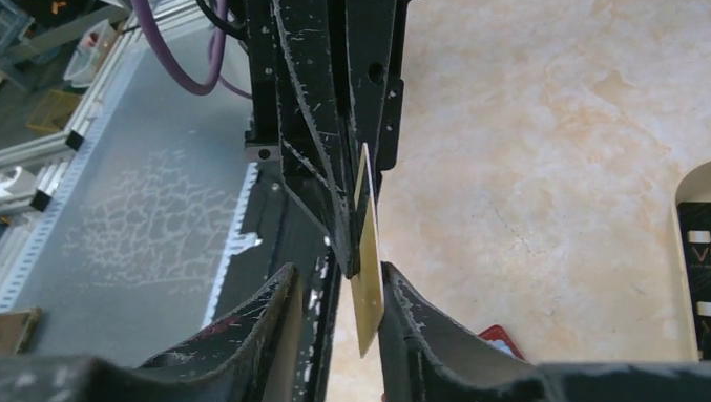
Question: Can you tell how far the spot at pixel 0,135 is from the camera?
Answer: 3.172m.

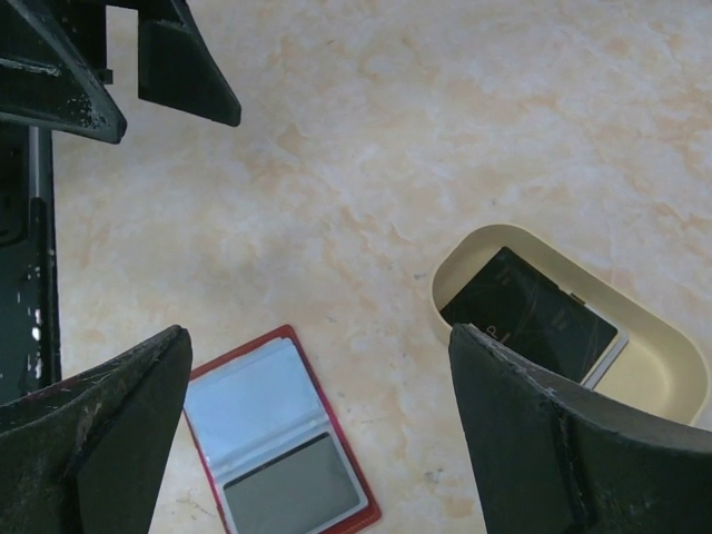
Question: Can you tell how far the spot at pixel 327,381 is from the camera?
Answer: 0.373m.

